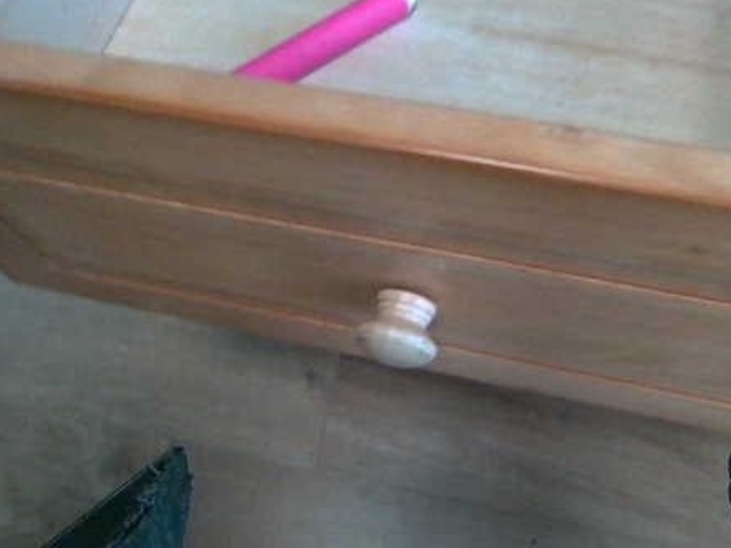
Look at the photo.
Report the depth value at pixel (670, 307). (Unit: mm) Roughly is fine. 168
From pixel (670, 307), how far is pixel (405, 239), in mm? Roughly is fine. 71
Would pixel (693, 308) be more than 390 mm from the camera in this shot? No
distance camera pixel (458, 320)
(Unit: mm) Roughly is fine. 209
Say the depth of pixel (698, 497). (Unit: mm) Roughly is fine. 476
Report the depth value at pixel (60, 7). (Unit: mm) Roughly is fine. 274
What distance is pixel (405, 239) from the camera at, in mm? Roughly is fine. 173
